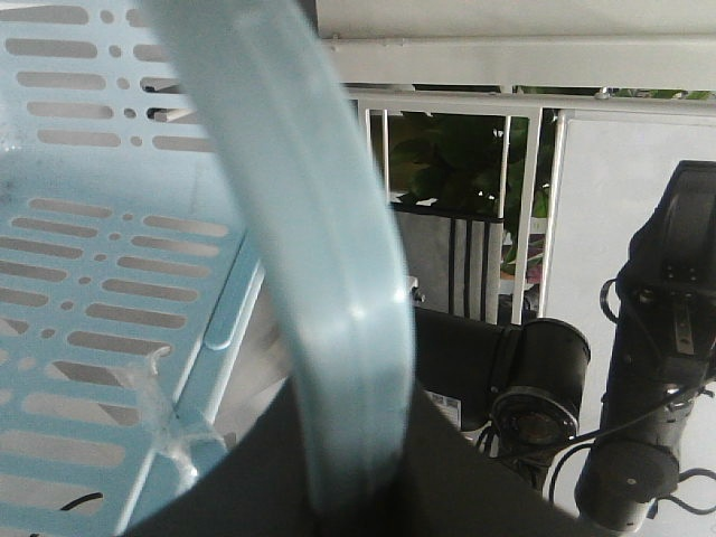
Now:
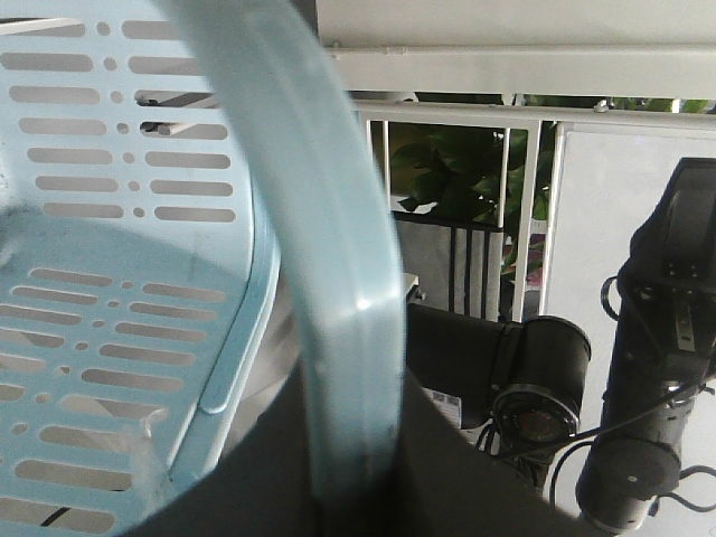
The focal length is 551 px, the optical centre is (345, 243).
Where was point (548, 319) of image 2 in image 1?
moved
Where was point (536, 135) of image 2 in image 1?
[536, 125]
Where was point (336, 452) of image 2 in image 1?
on the gripper
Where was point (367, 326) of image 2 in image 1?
moved
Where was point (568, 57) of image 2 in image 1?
[569, 48]
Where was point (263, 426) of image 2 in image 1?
on the gripper
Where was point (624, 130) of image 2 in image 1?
[625, 119]
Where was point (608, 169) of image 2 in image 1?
[608, 160]
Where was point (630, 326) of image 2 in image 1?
moved
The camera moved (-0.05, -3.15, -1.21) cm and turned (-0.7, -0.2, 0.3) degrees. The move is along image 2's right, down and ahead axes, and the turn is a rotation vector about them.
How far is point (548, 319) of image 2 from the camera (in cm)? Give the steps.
In image 1: it moved, so can't triangulate
Estimated depth ≈ 45.9 cm
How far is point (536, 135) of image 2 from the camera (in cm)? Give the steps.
In image 1: (536, 125)
Lens distortion: small
Corrected for the turn = (536, 125) rotated by (0.7, 0.2, -0.3) degrees = (538, 117)
Disparity in y = 117 - 135 = -18 px
Pixels from centre = 117 - 243 = -126 px
Depth = (focal length * move down - pixels from centre * move ahead) / disparity = (551 * (-3.15) - (-126) * (-1.21)) / (-18) = (-1735.65 - 152.46) / (-18) = -1888.11 / (-18) = 104.9 cm
